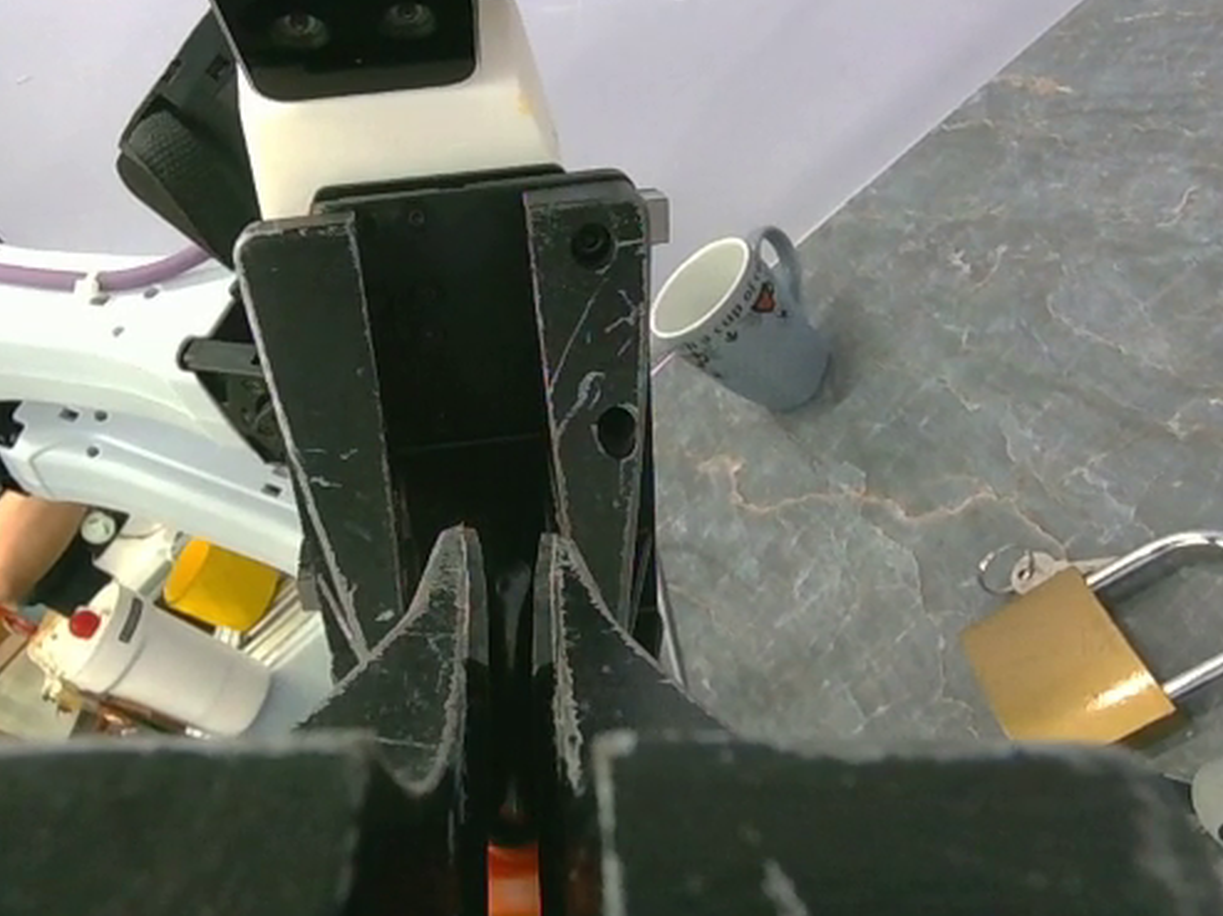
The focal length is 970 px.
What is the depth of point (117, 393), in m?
0.367
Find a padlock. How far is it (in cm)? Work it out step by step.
Position in the image: (1060, 671)
Edges: (1096, 572), (1174, 702)
Size in pixels = √((1174 − 1096)² + (702 − 572)²) = 152 px
True size ≈ 5.2 cm
Distance from the camera = focal length × true size / size in pixels = 970 × 5.2 / 152 = 33.2 cm
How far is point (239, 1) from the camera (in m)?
0.152
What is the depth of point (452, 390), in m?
0.191
